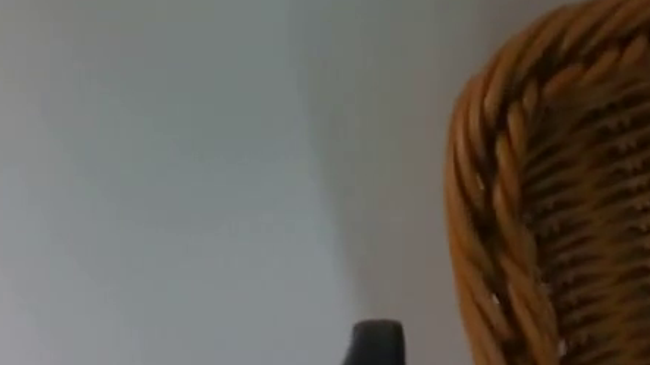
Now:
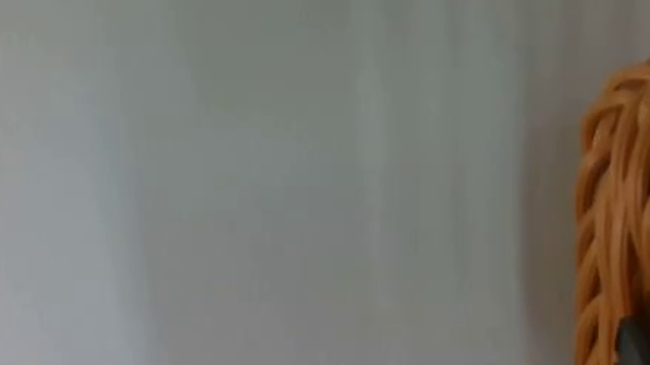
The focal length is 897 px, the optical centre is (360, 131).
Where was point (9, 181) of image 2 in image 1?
[145, 285]
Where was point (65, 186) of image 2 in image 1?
[184, 295]
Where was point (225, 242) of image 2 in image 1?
[302, 361]
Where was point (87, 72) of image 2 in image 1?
[215, 208]
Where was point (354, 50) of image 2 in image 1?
[426, 215]
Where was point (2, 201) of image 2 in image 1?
[136, 300]
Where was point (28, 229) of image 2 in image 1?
[152, 325]
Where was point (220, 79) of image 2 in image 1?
[315, 226]
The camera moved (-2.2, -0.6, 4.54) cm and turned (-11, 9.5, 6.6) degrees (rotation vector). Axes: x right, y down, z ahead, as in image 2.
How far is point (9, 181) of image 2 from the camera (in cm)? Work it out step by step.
In image 1: (145, 285)
Lens distortion: small
Corrected for the turn = (145, 285) rotated by (11, -9.5, -6.6) degrees = (-5, 148)
Disparity in y = 148 - 181 = -33 px
Pixels from centre = 148 - 131 = 17 px
Depth = (focal length · move down - pixels from centre · move ahead) / disparity = (897 · (-0.6) - 17 · 4.54) / (-33) = (-538.2 - 77.18) / (-33) = -615.38 / (-33) = 18.6 cm
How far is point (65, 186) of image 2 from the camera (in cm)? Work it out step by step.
In image 1: (184, 295)
Lens distortion: small
Corrected for the turn = (184, 295) rotated by (11, -9.5, -6.6) degrees = (39, 153)
Disparity in y = 153 - 186 = -33 px
Pixels from centre = 153 - 131 = 22 px
Depth = (focal length · move down - pixels from centre · move ahead) / disparity = (897 · (-0.6) - 22 · 4.54) / (-33) = (-538.2 - 99.88) / (-33) = -638.08 / (-33) = 19.3 cm
